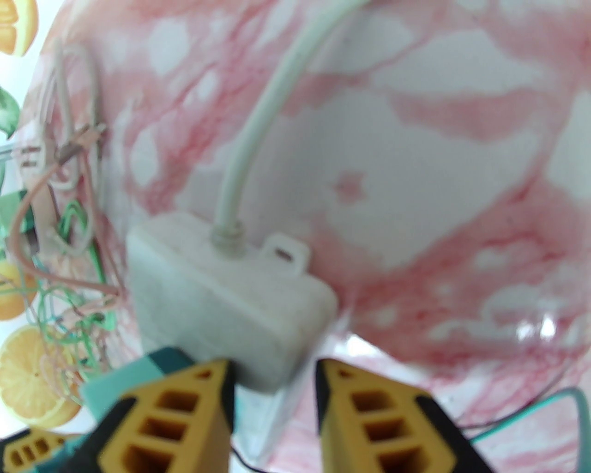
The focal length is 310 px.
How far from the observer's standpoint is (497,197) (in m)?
0.063

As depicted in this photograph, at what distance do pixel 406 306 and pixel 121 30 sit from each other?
0.625 feet

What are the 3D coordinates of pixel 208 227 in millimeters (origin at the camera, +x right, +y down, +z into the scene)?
(-25, 1, 112)

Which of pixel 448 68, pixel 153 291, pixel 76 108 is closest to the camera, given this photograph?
pixel 448 68

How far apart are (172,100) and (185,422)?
11.7 centimetres

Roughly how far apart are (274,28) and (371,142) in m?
0.048

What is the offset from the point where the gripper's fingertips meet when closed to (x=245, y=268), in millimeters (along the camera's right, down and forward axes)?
(-12, -35, 6)

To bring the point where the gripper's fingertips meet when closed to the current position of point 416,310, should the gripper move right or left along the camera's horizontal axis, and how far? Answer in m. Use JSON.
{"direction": "right", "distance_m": 0.040}

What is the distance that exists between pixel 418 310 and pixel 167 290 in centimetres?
8.2

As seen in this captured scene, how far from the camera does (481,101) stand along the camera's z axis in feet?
0.192

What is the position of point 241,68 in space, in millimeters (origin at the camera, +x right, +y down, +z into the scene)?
(-12, -53, 95)

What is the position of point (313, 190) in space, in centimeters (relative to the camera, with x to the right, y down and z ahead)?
(1.1, -1.0, 9.3)

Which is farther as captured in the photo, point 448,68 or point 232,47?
point 232,47

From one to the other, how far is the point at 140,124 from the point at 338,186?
105 millimetres

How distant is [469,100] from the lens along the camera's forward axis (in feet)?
0.198

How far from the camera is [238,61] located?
0.311 ft

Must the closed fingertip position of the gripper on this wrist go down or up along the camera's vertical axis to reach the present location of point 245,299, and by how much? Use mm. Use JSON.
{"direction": "up", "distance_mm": 28}

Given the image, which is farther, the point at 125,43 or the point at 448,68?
the point at 125,43

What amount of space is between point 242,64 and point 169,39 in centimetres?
4.7

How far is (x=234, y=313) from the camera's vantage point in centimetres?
8.4

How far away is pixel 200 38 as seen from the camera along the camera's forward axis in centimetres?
10.1

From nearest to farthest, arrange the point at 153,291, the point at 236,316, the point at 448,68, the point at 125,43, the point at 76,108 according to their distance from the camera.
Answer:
the point at 448,68, the point at 236,316, the point at 153,291, the point at 125,43, the point at 76,108

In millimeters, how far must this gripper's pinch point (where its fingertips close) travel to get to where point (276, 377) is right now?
8

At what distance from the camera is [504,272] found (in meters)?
0.065

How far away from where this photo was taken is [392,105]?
73 mm

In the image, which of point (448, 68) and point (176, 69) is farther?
point (176, 69)

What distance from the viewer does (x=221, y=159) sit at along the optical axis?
0.111 meters
